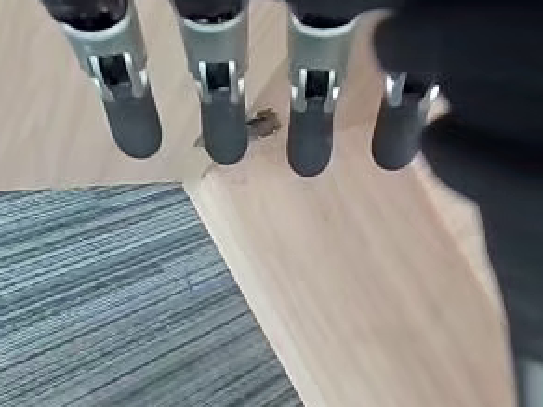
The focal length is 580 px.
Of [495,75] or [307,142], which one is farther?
[307,142]

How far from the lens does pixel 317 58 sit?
15.4 cm

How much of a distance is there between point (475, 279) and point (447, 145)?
0.740 m

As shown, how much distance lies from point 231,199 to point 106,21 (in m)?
0.517

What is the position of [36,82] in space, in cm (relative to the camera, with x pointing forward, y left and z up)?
(42.1, 16.7, 8.4)

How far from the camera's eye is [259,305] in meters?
0.645

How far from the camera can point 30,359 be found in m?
0.531

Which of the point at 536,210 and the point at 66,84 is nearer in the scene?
the point at 536,210

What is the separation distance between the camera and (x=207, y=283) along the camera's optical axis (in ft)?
2.150

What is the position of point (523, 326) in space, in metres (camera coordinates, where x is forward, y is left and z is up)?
(0.064, -0.027, -0.014)

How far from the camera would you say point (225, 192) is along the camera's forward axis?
0.643 m

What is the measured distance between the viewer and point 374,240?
2.306 ft

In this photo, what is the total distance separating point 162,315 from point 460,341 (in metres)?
0.361

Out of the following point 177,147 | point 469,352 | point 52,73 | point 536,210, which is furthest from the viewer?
point 469,352

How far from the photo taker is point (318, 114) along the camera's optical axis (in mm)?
178

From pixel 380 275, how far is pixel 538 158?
2.109 ft

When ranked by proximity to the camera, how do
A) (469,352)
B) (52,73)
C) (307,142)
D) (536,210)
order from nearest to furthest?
1. (536,210)
2. (307,142)
3. (52,73)
4. (469,352)

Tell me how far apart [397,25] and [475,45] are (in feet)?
0.039

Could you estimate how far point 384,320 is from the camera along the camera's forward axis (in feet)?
2.174

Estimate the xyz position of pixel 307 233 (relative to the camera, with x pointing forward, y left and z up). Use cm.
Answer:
(66.4, -4.1, -3.5)

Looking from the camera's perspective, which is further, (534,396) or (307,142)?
(307,142)

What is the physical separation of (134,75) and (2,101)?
32.2 cm

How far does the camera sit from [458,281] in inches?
29.15
